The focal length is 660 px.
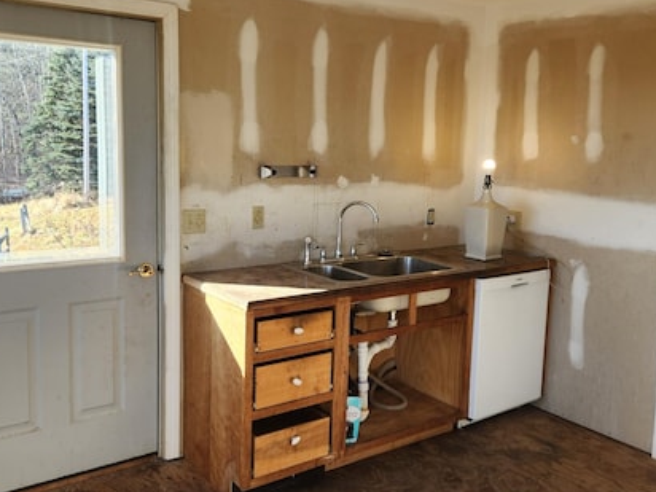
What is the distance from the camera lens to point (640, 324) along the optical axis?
338 cm

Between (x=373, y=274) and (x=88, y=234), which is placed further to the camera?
(x=373, y=274)

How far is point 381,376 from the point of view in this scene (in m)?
3.87

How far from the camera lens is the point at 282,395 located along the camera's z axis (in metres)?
2.77

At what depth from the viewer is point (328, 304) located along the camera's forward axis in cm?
284

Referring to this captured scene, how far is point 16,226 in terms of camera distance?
8.82 ft

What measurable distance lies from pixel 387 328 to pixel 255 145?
108 cm

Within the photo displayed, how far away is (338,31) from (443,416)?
6.70ft

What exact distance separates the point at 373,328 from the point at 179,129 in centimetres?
138

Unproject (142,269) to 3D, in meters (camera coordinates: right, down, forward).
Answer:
(-0.83, 0.11, 2.98)

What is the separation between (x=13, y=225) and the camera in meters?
2.68

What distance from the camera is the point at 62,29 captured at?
2.66 metres

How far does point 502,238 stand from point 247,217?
143 cm

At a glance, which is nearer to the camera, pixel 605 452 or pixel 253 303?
pixel 253 303

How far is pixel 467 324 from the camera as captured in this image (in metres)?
3.38

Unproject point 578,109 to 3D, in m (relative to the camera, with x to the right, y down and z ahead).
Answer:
(1.34, -0.73, 3.53)

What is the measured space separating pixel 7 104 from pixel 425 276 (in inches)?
76.6

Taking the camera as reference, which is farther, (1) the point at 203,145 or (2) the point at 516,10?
(2) the point at 516,10

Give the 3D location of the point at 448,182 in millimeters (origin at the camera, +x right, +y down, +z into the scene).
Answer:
(721, -382, 3970)

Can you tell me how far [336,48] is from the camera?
335 centimetres

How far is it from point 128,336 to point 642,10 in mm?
2906
